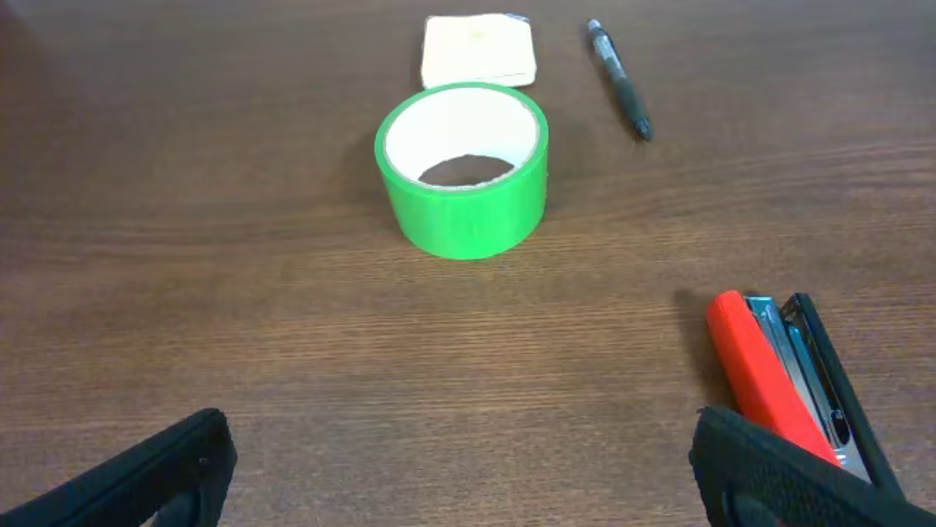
sideways offset the pen at x=632, y=104 vs gripper The left-right offset of the pen at x=632, y=104 with respect to the end effector is 4.2 inches right.
Per the end effector's camera, does it need to go up or down to point at the pen at x=632, y=104? In the camera picture, the jaws need to travel toward the pen at x=632, y=104 by going up.
Along the tool's pointing axis, how far past the tip is the pen at x=632, y=104? The approach-axis offset between the TCP and the pen at x=632, y=104 is 9.9 inches.
